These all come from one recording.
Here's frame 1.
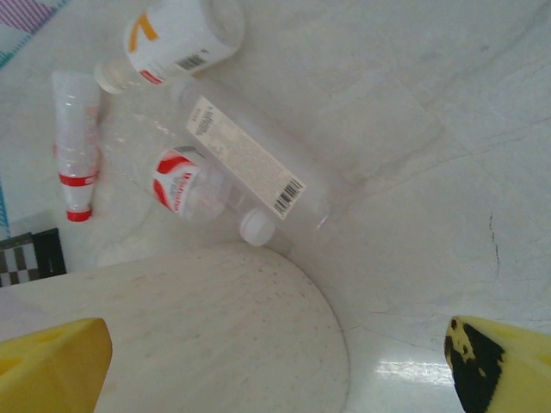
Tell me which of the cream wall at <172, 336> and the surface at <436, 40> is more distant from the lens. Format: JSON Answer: {"value": "surface at <436, 40>"}
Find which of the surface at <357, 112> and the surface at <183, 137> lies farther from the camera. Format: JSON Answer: {"value": "surface at <183, 137>"}
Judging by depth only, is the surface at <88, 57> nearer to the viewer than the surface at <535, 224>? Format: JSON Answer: {"value": false}
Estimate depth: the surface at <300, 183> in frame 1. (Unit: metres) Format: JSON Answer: {"value_m": 0.243}
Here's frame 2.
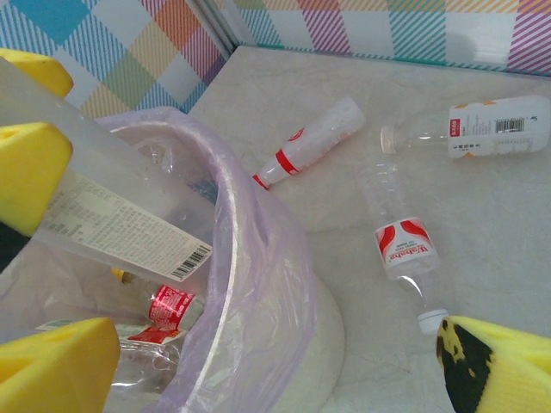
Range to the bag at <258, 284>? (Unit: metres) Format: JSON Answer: {"value_m": 0.182}
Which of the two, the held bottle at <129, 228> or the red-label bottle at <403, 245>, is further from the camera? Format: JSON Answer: {"value": "red-label bottle"}
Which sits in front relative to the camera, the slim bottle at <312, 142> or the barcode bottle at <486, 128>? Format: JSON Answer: {"value": "barcode bottle"}
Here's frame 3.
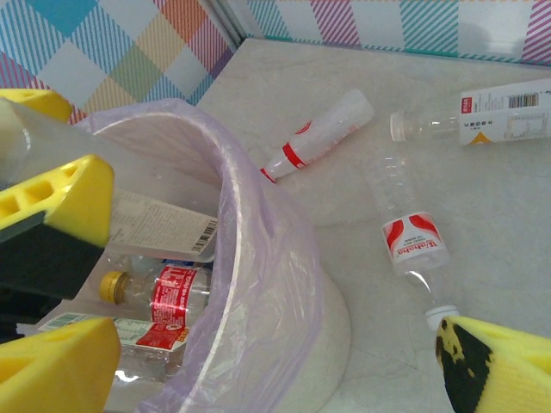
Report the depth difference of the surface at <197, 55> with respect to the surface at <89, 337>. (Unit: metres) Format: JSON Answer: {"value_m": 0.713}
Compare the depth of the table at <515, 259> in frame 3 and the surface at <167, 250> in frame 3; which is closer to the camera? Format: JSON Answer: {"value": "surface at <167, 250> in frame 3"}
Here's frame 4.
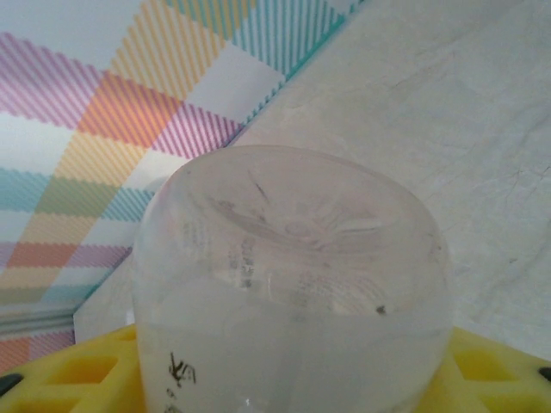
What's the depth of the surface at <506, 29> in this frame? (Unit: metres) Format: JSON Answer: {"value_m": 0.243}
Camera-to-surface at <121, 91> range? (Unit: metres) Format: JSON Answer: {"value_m": 0.351}
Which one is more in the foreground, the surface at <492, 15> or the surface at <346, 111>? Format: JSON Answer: {"value": "surface at <492, 15>"}
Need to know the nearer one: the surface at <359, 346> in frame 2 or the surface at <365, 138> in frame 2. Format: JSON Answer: {"value": "surface at <359, 346> in frame 2"}
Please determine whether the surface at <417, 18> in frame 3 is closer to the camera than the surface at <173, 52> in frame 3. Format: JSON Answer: {"value": true}
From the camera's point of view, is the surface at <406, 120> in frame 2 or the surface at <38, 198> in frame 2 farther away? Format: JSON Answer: {"value": "surface at <406, 120> in frame 2"}
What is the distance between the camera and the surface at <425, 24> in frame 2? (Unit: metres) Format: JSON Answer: {"value_m": 0.510}
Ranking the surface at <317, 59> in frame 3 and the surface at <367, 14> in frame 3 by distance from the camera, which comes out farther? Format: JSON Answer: {"value": "surface at <317, 59> in frame 3"}
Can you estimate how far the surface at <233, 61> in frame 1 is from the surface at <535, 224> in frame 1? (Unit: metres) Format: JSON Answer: {"value_m": 0.285}
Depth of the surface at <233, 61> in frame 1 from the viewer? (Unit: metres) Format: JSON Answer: {"value_m": 0.332}
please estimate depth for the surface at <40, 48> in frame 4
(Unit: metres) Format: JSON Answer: {"value_m": 0.289}
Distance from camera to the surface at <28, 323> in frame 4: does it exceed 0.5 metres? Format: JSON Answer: {"value": true}
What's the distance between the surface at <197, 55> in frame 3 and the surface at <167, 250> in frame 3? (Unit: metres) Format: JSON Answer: {"value_m": 0.692}
